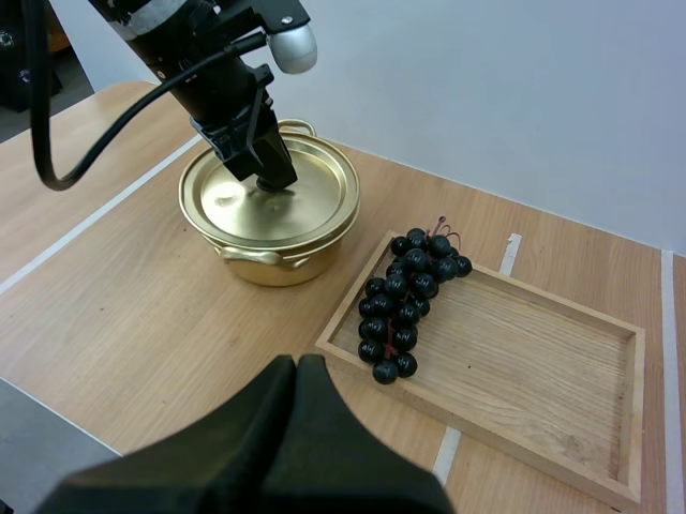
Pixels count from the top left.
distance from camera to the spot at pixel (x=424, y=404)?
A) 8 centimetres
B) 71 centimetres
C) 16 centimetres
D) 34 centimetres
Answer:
D
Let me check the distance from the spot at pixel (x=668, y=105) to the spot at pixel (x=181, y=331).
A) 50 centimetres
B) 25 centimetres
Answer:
A
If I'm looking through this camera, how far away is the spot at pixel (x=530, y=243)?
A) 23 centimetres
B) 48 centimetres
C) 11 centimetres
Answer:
B
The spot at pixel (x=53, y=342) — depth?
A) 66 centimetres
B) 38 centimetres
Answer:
B
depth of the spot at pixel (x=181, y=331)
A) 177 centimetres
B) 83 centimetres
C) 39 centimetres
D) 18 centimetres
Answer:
C
